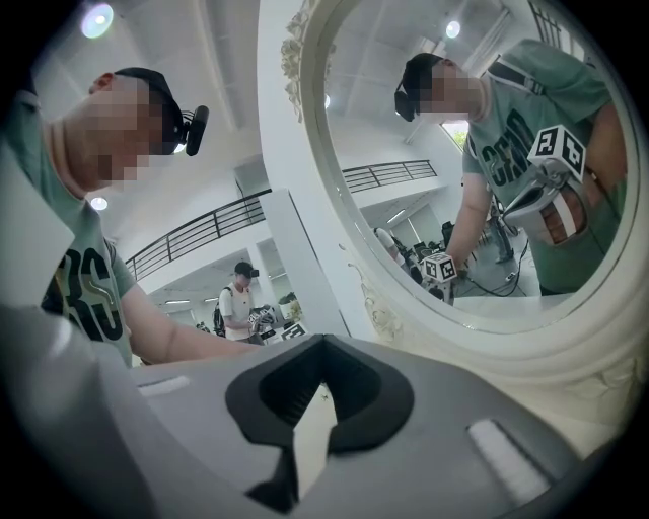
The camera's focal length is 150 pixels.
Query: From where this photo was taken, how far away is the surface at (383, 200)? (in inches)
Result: About 145.9 inches
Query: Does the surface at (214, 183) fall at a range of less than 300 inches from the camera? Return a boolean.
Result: True
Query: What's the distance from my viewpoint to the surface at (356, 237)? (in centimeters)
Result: About 35.7 centimeters
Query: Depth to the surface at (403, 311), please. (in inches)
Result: About 10.8 inches
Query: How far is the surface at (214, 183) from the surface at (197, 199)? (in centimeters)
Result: About 61.3 centimeters
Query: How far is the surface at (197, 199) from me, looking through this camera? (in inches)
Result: About 126.7 inches
